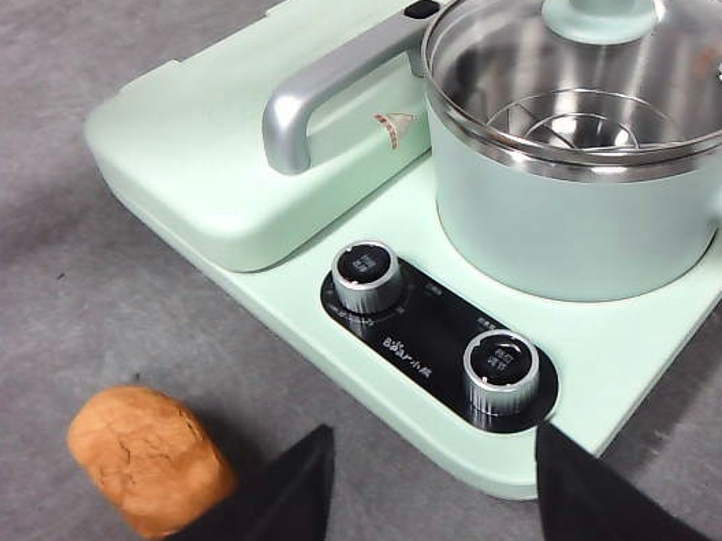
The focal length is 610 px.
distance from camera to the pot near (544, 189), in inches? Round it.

That's 10 inches.

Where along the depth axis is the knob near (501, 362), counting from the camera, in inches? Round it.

Maybe 10 inches.

